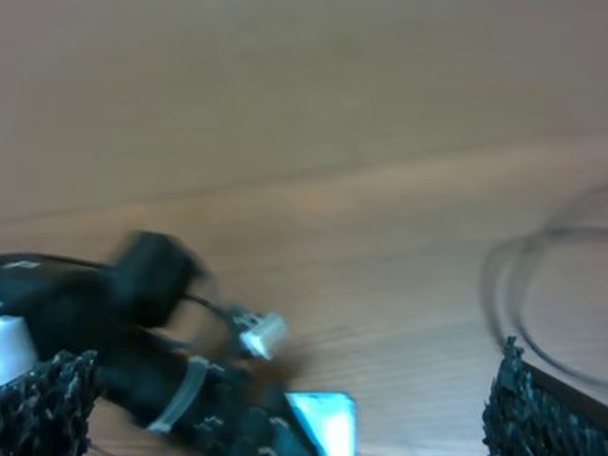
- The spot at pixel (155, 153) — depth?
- Around 0.627 metres.
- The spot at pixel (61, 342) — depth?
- Around 0.234 metres.
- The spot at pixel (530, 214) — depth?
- Around 0.493 metres.
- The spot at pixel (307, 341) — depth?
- Around 0.471 metres.
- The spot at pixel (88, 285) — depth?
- Around 0.252 metres.
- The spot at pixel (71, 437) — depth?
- Around 0.085 metres.
